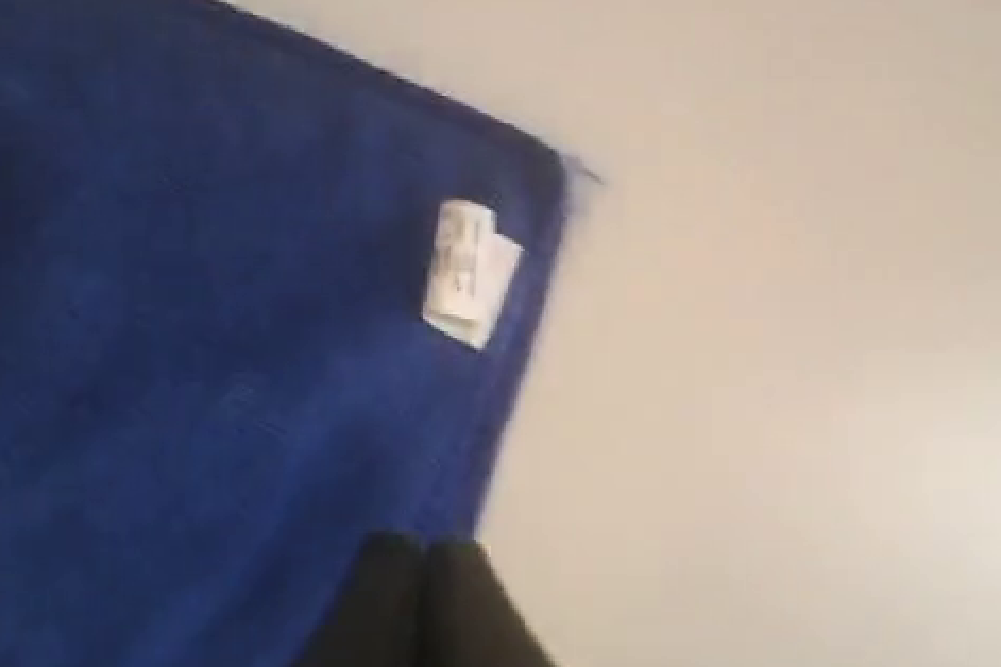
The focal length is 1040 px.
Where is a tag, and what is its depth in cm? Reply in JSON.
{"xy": [468, 272], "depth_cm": 22.9}
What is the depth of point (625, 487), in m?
0.23
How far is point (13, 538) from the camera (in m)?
0.20
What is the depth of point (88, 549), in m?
0.20
